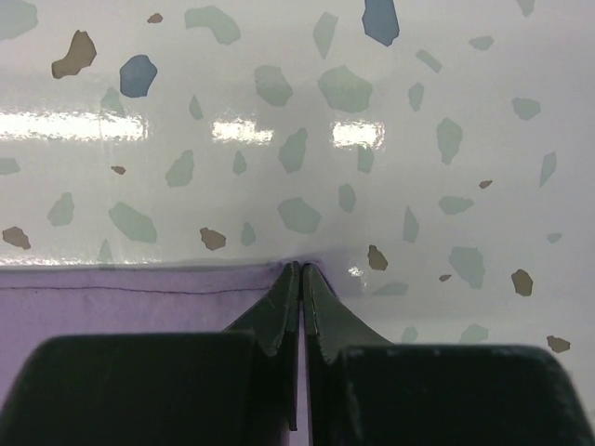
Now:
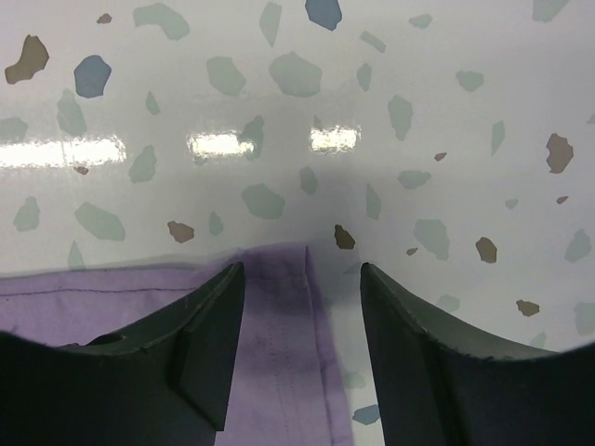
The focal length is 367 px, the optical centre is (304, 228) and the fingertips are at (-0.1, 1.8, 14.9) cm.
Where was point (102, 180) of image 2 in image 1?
[138, 182]
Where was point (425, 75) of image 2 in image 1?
[479, 100]
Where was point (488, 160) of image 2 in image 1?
[535, 191]
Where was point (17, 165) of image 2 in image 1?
[55, 160]
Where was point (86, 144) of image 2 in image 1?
[125, 144]
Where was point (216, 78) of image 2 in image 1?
[262, 87]
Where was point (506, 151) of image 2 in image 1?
[555, 184]
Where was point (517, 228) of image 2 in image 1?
[557, 263]
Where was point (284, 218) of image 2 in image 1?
[318, 234]
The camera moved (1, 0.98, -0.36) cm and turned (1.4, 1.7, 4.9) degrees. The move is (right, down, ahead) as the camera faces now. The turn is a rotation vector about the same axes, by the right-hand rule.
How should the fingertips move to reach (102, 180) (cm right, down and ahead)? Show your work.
Same point in image 1: (138, 182)
Lens distortion: small
With the camera's turn undone = (138, 182) rotated by (-1.4, -1.7, -4.9) degrees = (122, 205)
Parallax in y = 205 − 180 = 25 px
Pixels from centre = 205 − 228 = -23 px
Depth = (focal length × move down − pixels from centre × move ahead) / parallax = (367 × 0.98 − (-23) × (-0.36)) / 25 = (359.66 − 8.28) / 25 = 351.38 / 25 = 14.1 cm
Right of the camera ≈ -7.9 cm
Down from the camera ≈ -1.9 cm
Offset = (right, down, depth) − fingertips = (-7.9, -1.9, 14.1) − (-0.1, 1.8, 14.9) = (-7.8, -3.7, -0.8) cm
Between the fingers? no
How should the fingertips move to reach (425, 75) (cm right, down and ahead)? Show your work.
Same point in image 1: (479, 100)
Lens distortion: small
With the camera's turn undone = (479, 100) rotated by (-1.4, -1.7, -4.9) degrees = (454, 98)
Parallax in x = 454 − 425 = 29 px
Pixels from centre = 454 − 304 = 150 px
Depth = (focal length × move right − pixels from centre × move ahead) / parallax = (367 × 1 − 150 × (-0.36)) / 29 = (367 − (-54)) / 29 = 421 / 29 = 14.5 cm
Right of the camera = (x − centre x) × depth / focal length = (425 − 304) × 14.5 / 367 = 4.8 cm
Down from the camera = (y − centre y) × depth / focal length = (75 − 228) × 14.5 / 367 = -6.0 cm
Offset = (right, down, depth) − fingertips = (4.8, -6.0, 14.5) − (-0.1, 1.8, 14.9) = (4.9, -7.8, -0.4) cm
Between the fingers? no
